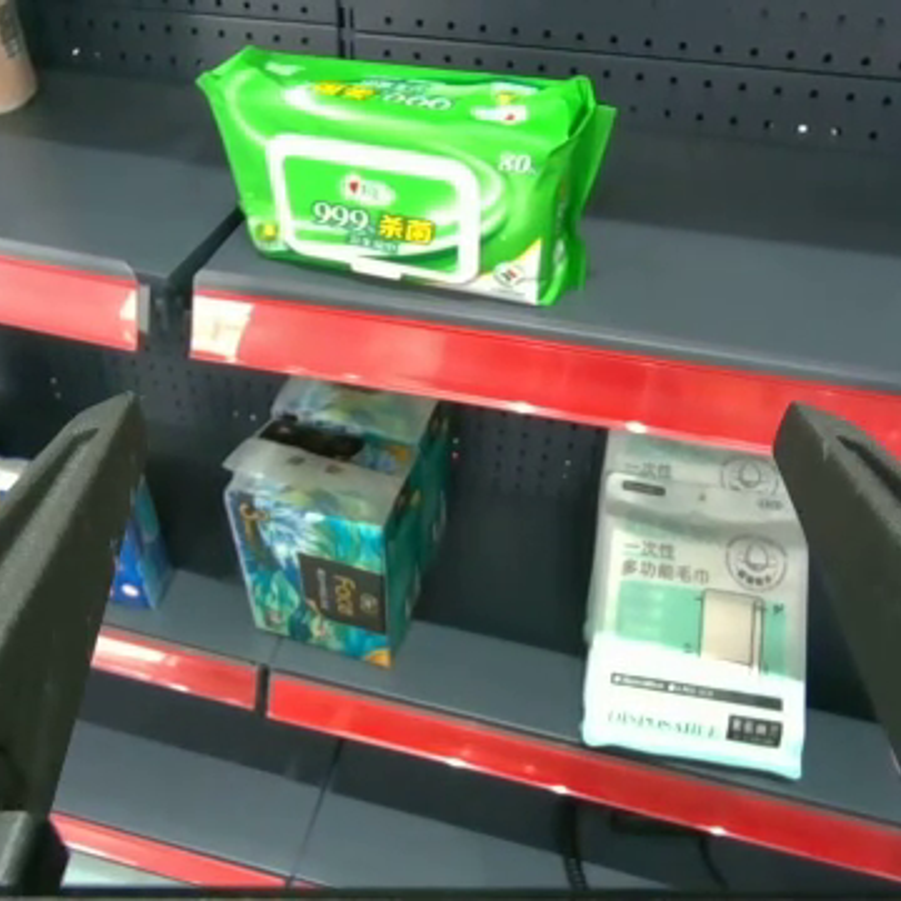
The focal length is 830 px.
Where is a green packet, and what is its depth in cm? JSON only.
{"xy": [414, 171], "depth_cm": 38.9}
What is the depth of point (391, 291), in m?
0.443
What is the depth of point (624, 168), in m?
0.567
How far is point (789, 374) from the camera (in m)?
0.395
